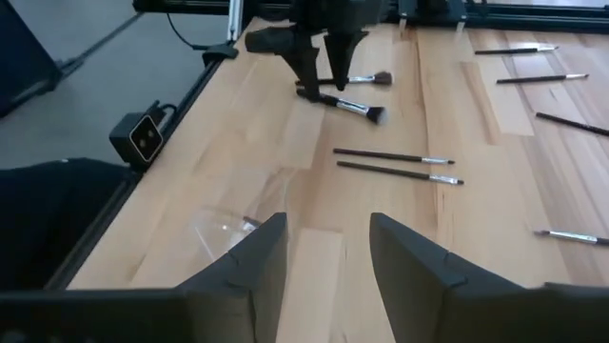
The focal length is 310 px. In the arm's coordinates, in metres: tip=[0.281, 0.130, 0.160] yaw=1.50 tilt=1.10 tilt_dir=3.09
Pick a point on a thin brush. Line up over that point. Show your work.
Thin brush: pixel (591, 239)
Where the gripper would land: below the image
Error right in the image ≈ 0.259 m
Error up in the image ≈ 0.091 m
Image right, in the arm's axes = (cos(yaw), sin(yaw)) = (cos(1.50), sin(1.50)) = (0.071, 0.997)
Image up, in the arm's axes = (-sin(yaw), cos(yaw)) = (-0.997, 0.071)
Move = error right · image right + error up · image up = 0.259 · (0.071, 0.997) + 0.091 · (-0.997, 0.071) = (-0.072, 0.265) m
New position = tip + move = (0.281, 0.130) + (-0.072, 0.265) = (0.209, 0.395) m
Length of the move = √((-0.072)² + 0.265²) = 0.275 m
Lined up before the move (within 0.02 m)? 0.275 ≥ 0.02, so no
